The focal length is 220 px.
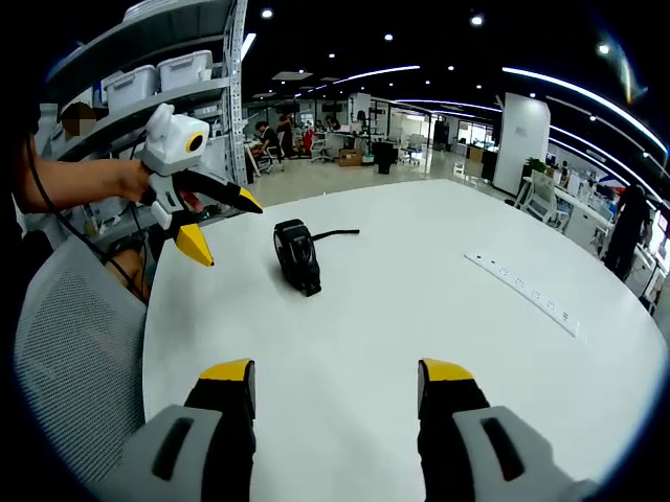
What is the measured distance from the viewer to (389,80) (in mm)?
4410

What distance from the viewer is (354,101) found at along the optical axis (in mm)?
4898

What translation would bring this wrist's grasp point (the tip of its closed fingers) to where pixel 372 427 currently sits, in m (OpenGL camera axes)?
(0.027, -0.094, -0.033)

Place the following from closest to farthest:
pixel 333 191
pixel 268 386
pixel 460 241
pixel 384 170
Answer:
pixel 268 386, pixel 460 241, pixel 333 191, pixel 384 170

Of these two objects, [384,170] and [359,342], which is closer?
[359,342]

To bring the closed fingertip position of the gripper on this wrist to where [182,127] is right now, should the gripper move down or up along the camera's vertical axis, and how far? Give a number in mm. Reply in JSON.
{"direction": "up", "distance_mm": 208}

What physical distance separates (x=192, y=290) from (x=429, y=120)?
647.5 cm

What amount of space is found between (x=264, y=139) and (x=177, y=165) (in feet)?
14.130

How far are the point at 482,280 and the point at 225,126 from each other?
1.562 m

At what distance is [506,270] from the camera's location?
35.1cm

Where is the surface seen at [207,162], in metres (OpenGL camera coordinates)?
(-0.670, 0.494, -0.917)

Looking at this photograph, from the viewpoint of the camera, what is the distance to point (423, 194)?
2.339ft

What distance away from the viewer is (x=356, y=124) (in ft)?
15.306

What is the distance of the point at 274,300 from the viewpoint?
298mm

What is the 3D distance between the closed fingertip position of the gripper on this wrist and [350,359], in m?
0.110

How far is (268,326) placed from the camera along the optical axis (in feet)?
0.851

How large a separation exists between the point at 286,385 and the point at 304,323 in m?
0.086

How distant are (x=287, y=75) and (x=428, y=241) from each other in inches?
227.65

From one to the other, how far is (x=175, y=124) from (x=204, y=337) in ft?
0.858

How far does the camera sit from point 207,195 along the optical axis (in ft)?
0.857

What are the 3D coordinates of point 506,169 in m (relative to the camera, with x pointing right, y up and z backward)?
(3.816, 2.020, -3.662)

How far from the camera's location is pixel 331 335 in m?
0.252

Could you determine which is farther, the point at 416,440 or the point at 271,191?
the point at 271,191

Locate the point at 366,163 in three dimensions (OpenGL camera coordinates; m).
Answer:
(0.644, 2.143, -4.642)

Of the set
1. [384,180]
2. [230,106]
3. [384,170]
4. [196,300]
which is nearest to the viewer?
[196,300]

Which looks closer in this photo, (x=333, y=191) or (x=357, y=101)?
(x=333, y=191)

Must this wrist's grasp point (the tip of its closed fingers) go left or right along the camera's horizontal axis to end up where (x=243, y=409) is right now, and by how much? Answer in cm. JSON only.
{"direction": "left", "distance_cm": 3.9}
